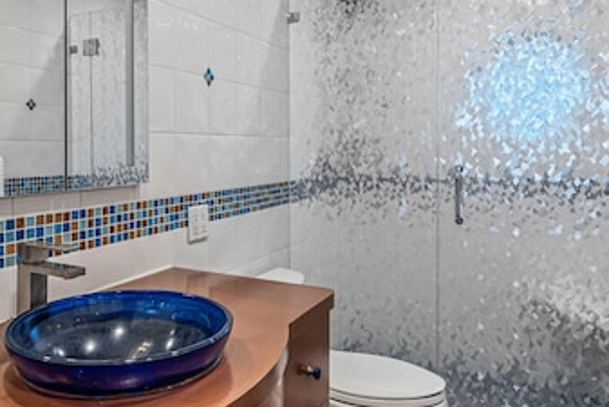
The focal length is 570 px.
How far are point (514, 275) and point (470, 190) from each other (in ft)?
1.14

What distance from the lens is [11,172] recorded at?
1.16 m

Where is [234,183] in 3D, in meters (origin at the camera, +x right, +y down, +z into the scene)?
(-0.26, -0.08, 2.07)

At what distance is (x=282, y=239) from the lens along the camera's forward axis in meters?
2.47

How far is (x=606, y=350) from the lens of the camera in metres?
2.24

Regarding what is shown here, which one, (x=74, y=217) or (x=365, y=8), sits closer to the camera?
(x=74, y=217)

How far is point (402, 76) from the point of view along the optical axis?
93.8 inches

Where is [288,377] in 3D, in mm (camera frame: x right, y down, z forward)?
(-42, 373, 1307)

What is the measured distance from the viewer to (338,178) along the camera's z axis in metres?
2.54

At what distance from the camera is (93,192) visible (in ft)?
4.60

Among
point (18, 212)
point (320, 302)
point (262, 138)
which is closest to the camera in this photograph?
point (18, 212)

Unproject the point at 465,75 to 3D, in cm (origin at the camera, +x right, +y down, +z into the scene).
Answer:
(62, -51, 227)

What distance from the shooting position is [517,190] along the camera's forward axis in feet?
7.37

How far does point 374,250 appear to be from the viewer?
8.26ft

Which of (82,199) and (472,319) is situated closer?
(82,199)

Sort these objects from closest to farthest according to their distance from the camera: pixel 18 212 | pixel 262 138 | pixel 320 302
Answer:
pixel 18 212 → pixel 320 302 → pixel 262 138

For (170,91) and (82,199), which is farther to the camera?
(170,91)

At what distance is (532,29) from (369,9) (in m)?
0.64

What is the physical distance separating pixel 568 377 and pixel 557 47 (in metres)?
1.20

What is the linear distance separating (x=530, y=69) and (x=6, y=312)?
1.91m

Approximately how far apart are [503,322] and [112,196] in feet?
5.21

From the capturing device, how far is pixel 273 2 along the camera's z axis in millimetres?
2344

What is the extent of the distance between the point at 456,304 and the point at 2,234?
178cm
